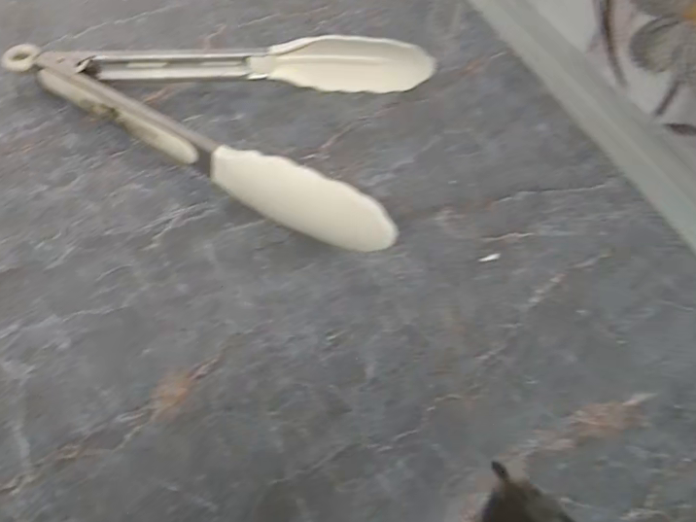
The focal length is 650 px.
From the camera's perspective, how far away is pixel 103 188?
1.062ft

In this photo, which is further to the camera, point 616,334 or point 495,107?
point 495,107

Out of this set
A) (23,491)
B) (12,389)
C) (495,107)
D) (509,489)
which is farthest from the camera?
(495,107)

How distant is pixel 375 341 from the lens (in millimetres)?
301

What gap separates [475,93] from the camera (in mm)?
412

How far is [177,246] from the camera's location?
310 millimetres

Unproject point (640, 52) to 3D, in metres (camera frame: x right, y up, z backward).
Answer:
(0.183, 0.132, -0.491)

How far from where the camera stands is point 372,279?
319 mm

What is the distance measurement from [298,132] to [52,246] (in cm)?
14.8

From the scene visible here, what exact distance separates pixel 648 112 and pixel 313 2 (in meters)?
0.23

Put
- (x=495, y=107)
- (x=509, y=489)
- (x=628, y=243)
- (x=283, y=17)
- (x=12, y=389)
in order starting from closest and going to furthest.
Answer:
1. (x=509, y=489)
2. (x=12, y=389)
3. (x=628, y=243)
4. (x=495, y=107)
5. (x=283, y=17)

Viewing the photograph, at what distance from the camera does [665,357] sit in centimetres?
32.3

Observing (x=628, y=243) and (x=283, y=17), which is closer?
(x=628, y=243)

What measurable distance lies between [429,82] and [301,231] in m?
0.14

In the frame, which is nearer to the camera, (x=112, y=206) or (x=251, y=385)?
(x=251, y=385)

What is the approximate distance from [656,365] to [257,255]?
0.536 ft

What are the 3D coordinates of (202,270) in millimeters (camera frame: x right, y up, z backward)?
(-67, -4, -305)

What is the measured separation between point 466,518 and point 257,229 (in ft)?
0.45

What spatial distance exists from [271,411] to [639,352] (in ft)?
0.50

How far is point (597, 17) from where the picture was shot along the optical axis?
51.5 cm

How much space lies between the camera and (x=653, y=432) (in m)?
0.30

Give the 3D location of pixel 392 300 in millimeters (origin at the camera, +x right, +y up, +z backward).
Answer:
(16, -15, -314)

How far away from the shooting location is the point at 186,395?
0.27 m
